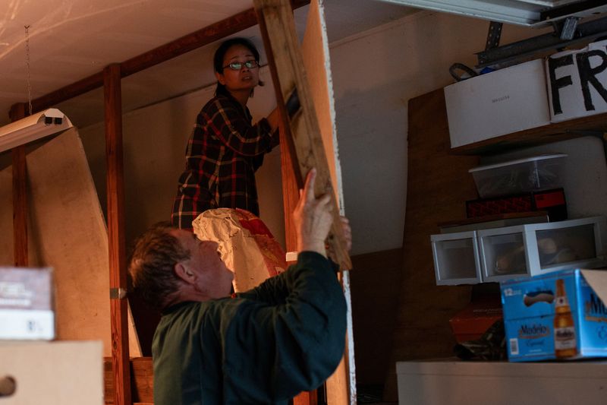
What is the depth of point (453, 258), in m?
3.213
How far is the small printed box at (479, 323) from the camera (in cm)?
293.8
